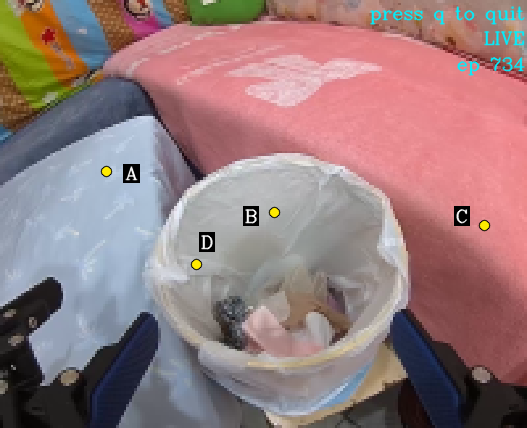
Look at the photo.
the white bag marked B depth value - 15.5 in
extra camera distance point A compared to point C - 7.9 in
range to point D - 12.6 in
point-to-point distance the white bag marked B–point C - 10.4 in
